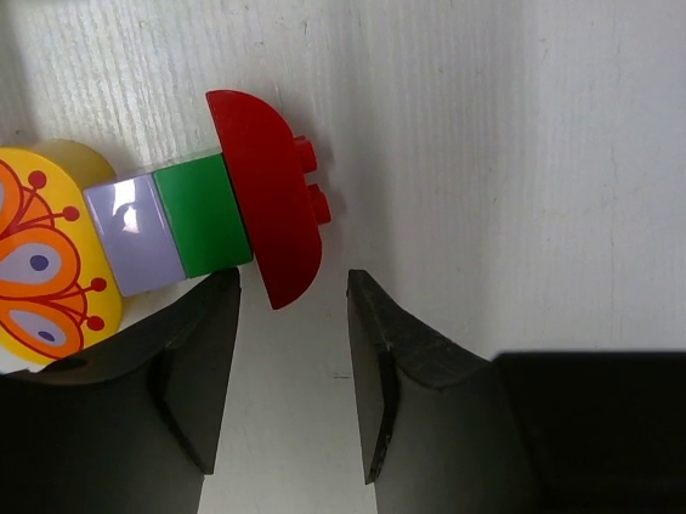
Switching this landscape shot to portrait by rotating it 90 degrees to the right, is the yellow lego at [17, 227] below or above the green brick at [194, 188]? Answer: Above.
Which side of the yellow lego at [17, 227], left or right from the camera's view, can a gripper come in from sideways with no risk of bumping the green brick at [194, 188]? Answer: Left.
